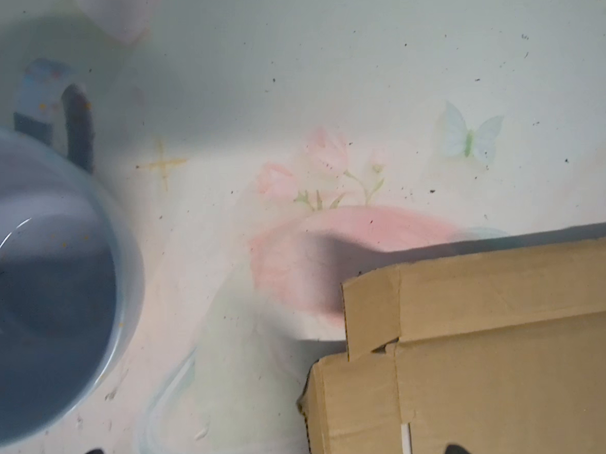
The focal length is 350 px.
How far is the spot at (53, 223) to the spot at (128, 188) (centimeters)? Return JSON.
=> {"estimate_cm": 4.5}
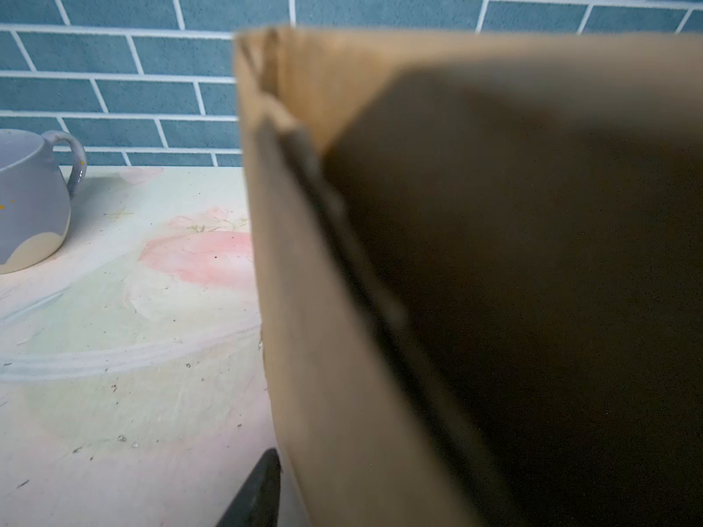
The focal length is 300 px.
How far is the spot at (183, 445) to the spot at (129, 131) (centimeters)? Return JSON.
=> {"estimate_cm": 43.3}
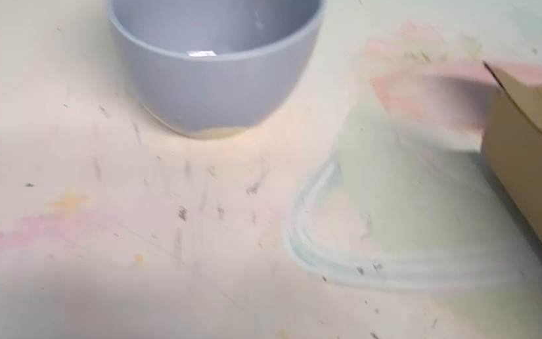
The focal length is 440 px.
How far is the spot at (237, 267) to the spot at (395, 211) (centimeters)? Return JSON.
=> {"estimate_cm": 9.3}
